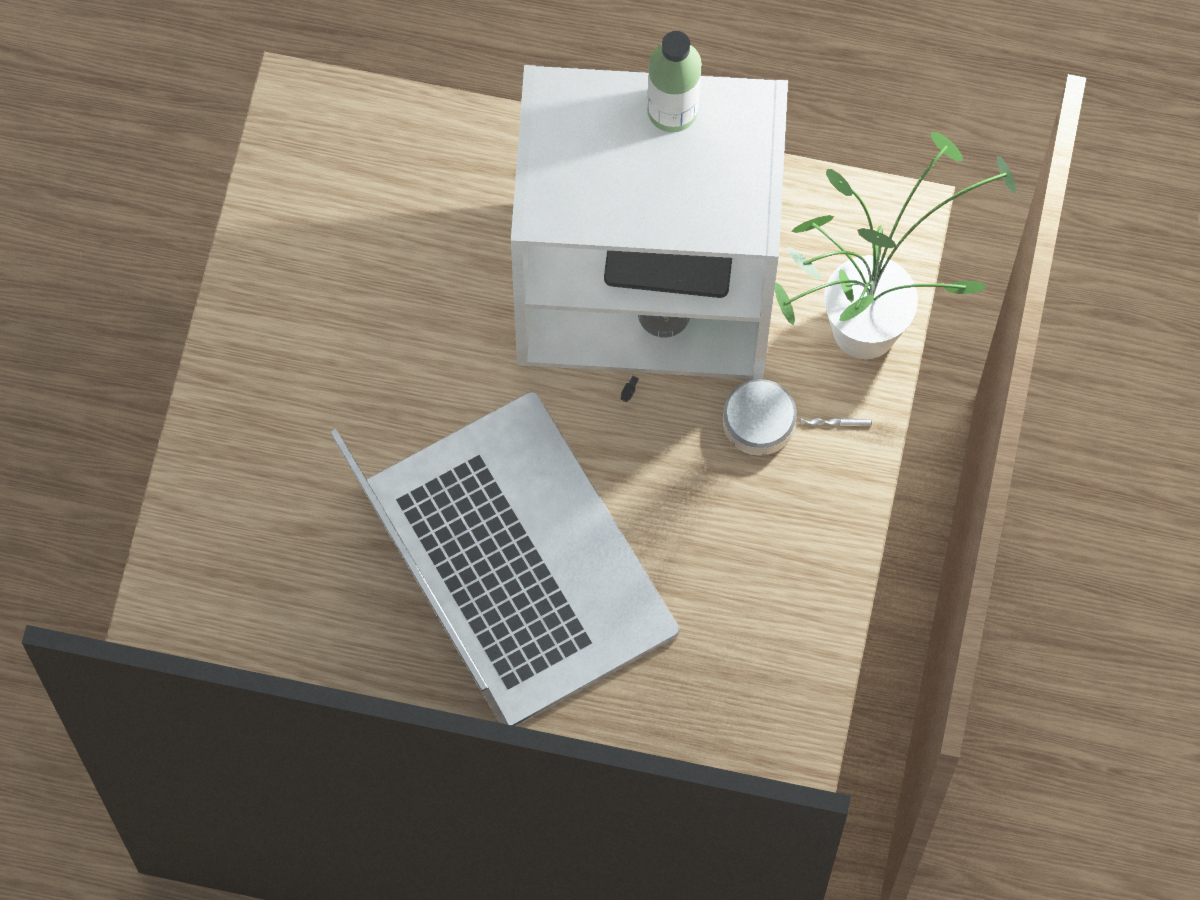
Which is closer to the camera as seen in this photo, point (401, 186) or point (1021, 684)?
point (401, 186)

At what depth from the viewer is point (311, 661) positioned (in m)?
4.21

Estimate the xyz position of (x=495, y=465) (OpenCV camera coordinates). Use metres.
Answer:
(-0.121, 0.018, 4.280)

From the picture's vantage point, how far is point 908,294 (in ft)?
13.98

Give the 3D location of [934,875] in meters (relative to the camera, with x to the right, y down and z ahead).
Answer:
(0.438, 0.557, 4.831)

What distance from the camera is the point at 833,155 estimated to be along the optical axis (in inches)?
203.65

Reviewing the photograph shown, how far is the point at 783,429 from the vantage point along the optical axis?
4272 millimetres

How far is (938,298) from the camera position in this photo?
5.10 meters

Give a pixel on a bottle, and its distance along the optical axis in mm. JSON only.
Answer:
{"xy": [674, 83], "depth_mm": 3907}

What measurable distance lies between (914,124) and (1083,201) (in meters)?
0.26

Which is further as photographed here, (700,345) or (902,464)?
(902,464)

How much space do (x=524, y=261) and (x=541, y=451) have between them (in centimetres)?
30.0

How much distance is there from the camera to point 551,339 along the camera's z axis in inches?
170.57

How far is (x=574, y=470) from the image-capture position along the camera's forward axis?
4.28 meters

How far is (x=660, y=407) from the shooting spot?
4.32 metres

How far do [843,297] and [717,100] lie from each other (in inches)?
13.50

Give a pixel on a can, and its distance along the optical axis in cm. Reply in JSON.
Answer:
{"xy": [759, 417], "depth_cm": 427.7}

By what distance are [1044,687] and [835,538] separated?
75.7 centimetres
